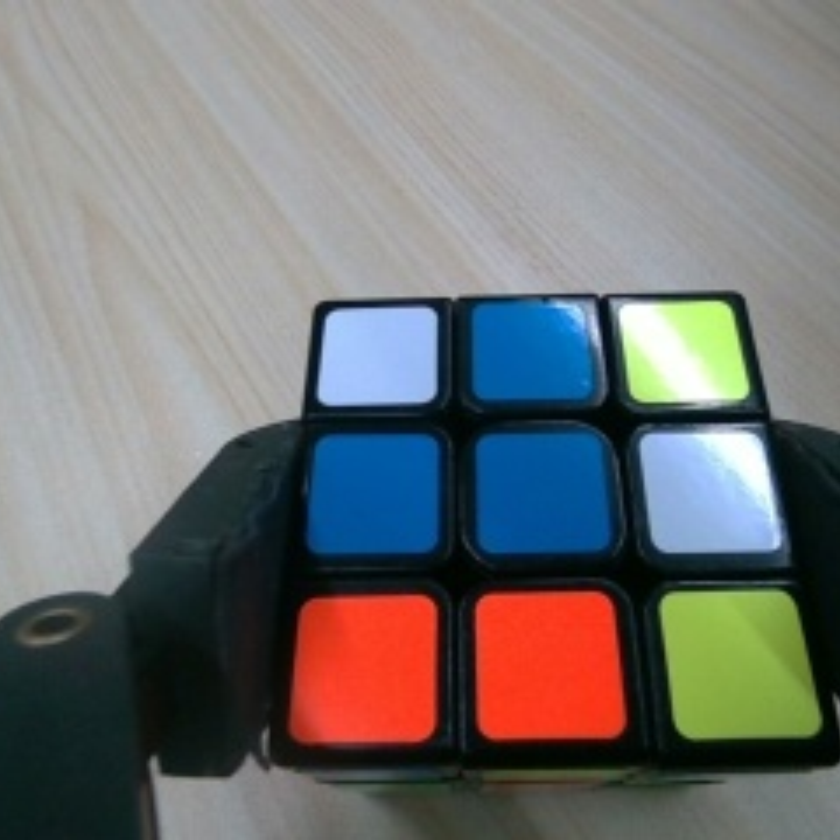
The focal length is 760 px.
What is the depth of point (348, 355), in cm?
8.4
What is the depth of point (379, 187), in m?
0.186
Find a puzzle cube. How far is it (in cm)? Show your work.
Location: (544, 526)
Endpoints: (300, 548), (786, 533)
Apparent size = sqrt((786 - 300)^2 + (548 - 533)^2) = 486 px
Actual size ≈ 4.7 cm
Distance = focal length * actual size / apparent size = 760 * 4.7 / 486 = 7.3 cm
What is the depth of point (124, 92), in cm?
20.5
